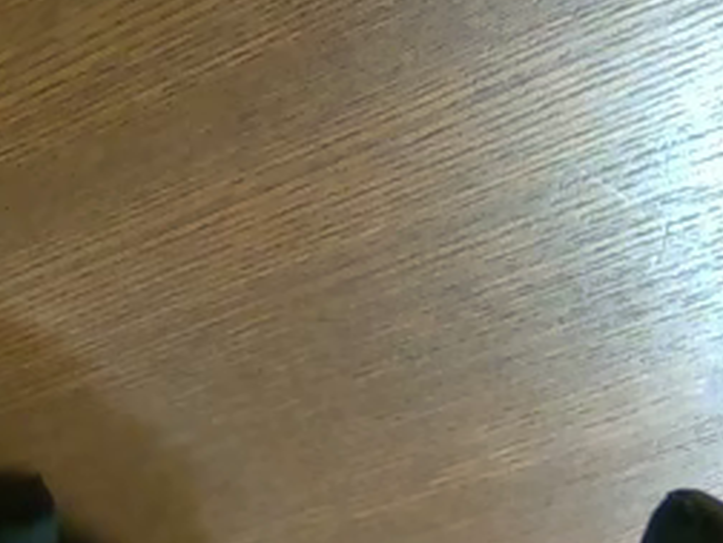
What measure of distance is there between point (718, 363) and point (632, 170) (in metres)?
0.066

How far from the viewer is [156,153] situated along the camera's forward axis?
0.212 meters

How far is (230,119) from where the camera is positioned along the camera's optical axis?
0.691 ft

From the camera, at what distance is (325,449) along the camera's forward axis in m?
0.266

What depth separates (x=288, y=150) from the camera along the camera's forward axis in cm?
21.7

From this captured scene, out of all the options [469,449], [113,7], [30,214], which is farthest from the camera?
[469,449]

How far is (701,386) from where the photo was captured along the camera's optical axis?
27.0 cm

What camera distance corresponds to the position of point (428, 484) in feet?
0.908

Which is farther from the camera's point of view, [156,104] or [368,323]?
[368,323]

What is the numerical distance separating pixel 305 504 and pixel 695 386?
111 mm

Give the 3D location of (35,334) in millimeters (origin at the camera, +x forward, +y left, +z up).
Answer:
(234, 85, -17)

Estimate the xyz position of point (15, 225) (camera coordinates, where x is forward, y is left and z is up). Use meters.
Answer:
(0.217, 0.084, 0.011)

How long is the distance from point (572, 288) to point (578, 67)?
59 mm

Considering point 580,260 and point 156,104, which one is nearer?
point 156,104

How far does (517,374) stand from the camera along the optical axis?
0.261 metres

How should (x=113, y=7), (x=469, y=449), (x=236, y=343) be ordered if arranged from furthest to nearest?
(x=469, y=449) → (x=236, y=343) → (x=113, y=7)

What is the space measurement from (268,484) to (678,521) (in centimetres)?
18.5

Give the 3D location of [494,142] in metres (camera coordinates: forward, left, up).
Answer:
(0.223, -0.030, 0.030)

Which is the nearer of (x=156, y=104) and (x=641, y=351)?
(x=156, y=104)

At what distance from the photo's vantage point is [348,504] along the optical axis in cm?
27.7

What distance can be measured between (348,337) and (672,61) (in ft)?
0.331

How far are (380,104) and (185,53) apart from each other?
0.046 metres

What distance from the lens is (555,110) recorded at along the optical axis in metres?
0.221
